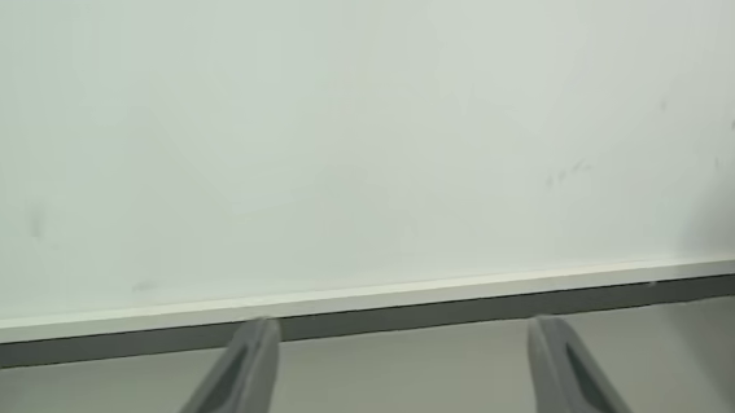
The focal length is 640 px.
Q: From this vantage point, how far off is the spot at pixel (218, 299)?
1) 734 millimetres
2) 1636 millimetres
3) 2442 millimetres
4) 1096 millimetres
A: 1
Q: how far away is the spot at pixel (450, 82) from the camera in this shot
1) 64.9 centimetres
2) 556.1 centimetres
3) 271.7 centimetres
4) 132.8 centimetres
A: 1
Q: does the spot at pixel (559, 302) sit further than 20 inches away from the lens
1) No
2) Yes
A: 2
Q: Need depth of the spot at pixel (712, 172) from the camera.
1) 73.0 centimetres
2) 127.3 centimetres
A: 1
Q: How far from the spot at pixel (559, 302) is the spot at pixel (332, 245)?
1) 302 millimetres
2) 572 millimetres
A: 1
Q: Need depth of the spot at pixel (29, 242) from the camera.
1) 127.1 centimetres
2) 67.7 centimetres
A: 2
